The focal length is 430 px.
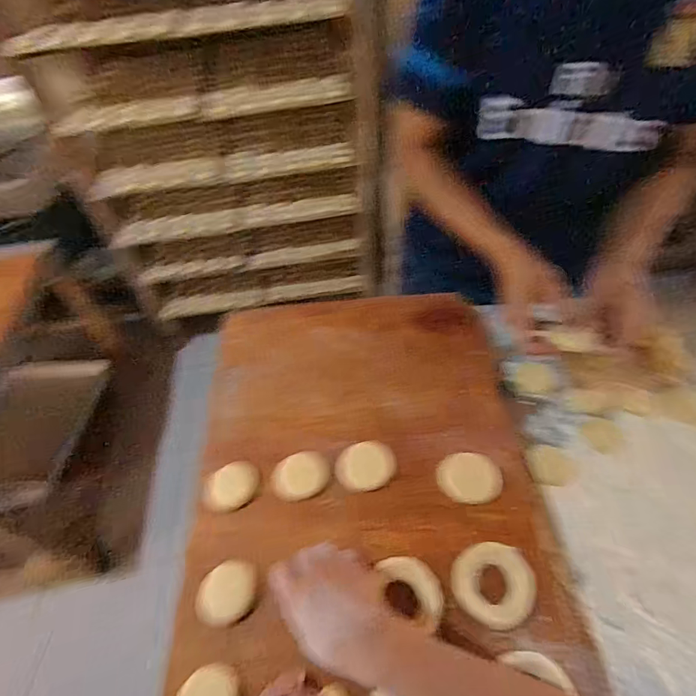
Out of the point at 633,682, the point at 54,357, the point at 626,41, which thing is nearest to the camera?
the point at 633,682

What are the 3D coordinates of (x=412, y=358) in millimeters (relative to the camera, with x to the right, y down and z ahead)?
(105, 17, 688)

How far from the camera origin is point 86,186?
1.42 metres

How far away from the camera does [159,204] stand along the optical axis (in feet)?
5.12

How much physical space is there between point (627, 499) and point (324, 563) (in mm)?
411

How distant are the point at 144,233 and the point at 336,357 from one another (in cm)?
124.3

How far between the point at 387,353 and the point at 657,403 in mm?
419

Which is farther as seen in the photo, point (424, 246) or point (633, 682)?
point (424, 246)

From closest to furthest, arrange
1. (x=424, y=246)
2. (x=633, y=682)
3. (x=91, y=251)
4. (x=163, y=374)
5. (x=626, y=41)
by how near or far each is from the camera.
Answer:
(x=633, y=682) → (x=626, y=41) → (x=424, y=246) → (x=91, y=251) → (x=163, y=374)

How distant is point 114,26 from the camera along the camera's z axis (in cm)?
110.3

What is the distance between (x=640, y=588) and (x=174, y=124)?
5.426 ft

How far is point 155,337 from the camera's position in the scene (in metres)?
1.80

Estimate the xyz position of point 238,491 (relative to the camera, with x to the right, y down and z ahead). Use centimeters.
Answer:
(-14.0, 18.5, 54.7)

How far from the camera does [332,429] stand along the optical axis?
65.9 centimetres

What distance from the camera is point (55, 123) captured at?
4.259 feet

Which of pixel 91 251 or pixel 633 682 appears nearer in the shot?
pixel 633 682

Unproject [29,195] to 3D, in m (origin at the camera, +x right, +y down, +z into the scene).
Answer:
(-1.160, -0.557, 1.555)

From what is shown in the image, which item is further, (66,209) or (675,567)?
(66,209)

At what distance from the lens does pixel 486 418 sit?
0.64 meters

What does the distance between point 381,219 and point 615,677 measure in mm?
1385

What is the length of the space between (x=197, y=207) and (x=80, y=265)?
1.677 ft

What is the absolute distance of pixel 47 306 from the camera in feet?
4.66

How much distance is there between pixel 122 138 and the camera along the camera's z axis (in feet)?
4.58
